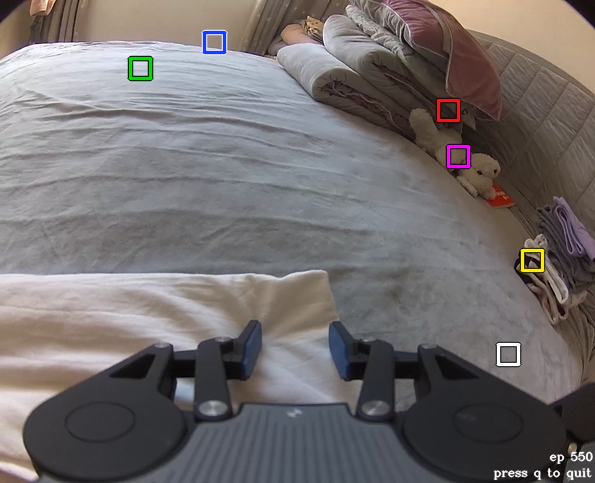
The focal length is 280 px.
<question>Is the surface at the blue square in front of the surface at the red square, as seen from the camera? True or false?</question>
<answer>false</answer>
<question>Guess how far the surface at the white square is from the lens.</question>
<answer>about 242 mm</answer>
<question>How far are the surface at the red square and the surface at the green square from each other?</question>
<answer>about 939 mm</answer>
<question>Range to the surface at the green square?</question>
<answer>about 500 mm</answer>
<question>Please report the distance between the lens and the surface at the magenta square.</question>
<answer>about 636 mm</answer>
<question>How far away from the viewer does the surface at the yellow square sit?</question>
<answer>about 414 mm</answer>
